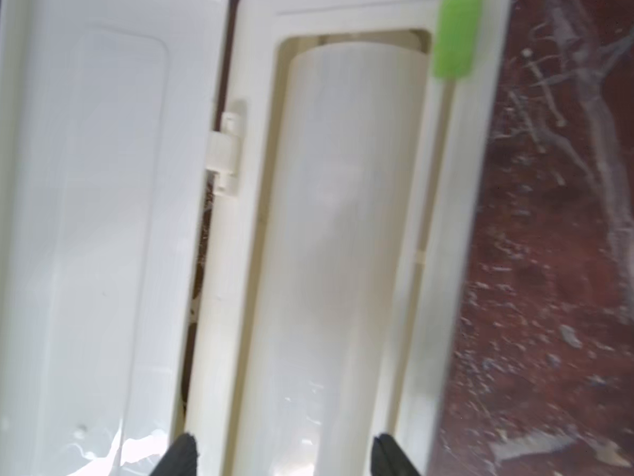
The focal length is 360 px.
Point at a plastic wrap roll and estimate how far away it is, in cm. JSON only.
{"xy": [355, 88], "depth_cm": 12.4}
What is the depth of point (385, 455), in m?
0.084
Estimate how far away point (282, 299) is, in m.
0.141
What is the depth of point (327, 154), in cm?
12.9
